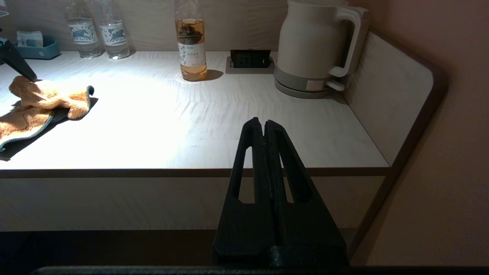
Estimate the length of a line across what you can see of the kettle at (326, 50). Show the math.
Real size ≈ 16.9 cm
Edge pixels: (279, 40), (359, 57)
Apparent size = √((359 − 279)² + (57 − 40)²) = 82 px
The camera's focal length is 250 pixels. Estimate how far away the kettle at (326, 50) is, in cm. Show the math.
Distance from the camera = focal length × real size ÷ apparent size = 250 × 16.9 ÷ 82 = 51.5 cm
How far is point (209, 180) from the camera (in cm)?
38.9
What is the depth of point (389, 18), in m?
0.42
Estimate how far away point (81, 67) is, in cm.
68.2
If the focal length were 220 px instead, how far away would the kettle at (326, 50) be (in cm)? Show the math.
Distance from the camera = focal length × real size ÷ apparent size = 220 × 16.9 ÷ 82 = 45.3 cm
